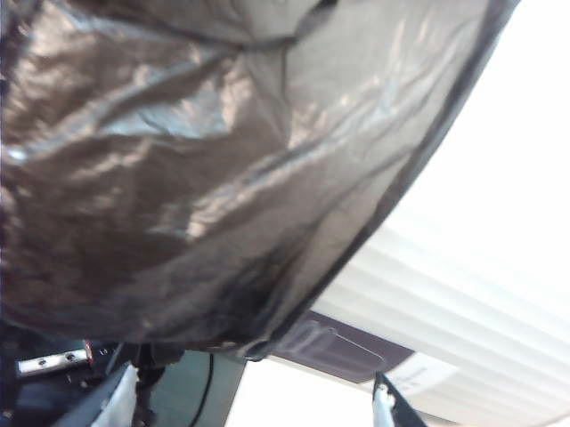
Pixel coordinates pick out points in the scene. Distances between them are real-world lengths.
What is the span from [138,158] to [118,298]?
1.68 inches

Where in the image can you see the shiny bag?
[206,170]

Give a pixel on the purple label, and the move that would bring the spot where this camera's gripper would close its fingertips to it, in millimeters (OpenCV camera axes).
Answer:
(343,348), offset (31, 20, 75)

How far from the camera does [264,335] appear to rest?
0.467 ft

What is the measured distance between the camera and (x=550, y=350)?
17.4 cm

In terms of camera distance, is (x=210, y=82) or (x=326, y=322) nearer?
(x=210, y=82)

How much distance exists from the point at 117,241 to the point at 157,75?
42mm

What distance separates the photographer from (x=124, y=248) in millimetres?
104

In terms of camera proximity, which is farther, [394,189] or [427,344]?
[427,344]

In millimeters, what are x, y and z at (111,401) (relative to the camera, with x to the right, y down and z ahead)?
(-39, 42, 90)

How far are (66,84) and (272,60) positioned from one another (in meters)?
0.05

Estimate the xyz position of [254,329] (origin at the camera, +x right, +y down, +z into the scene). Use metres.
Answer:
(-0.012, 0.040, 0.139)

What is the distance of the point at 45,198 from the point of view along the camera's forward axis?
0.10 m

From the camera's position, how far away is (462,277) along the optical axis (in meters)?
0.15

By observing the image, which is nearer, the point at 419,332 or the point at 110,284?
the point at 110,284

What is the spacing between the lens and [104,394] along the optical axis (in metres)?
0.09

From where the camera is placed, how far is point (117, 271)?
4.25 inches

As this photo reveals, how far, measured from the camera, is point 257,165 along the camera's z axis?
0.298 ft

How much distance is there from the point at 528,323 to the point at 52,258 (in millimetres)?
174
